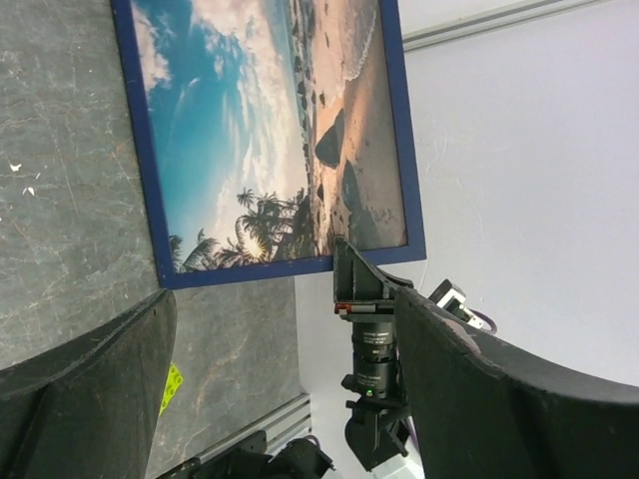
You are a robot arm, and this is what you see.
How far from the camera would you say the surface at (517, 88) is?
A) 833 millimeters
B) 1531 millimeters
A) 833 millimeters
What is the depth value of the surface at (296, 454)?
A) 385 millimeters
B) 598 millimeters
C) 248 millimeters
D) 927 millimeters
B) 598 millimeters
What's nearer the camera in this picture, the surface at (167, 224) or the surface at (553, 35)?
A) the surface at (167, 224)
B) the surface at (553, 35)
A) the surface at (167, 224)
Is the distance from the camera to the surface at (25, 407) smaller than the distance from the camera to the surface at (145, 159)?
A) No
B) Yes
B) Yes
What's the 3D distance the surface at (296, 454) to the surface at (25, 407)?
A) 606 millimeters
B) 401 millimeters
A) 606 millimeters
Checking: how far is the surface at (302, 163) from my camera right now?
A) 516 millimeters
B) 302 millimeters
C) 884 millimeters
A) 516 millimeters
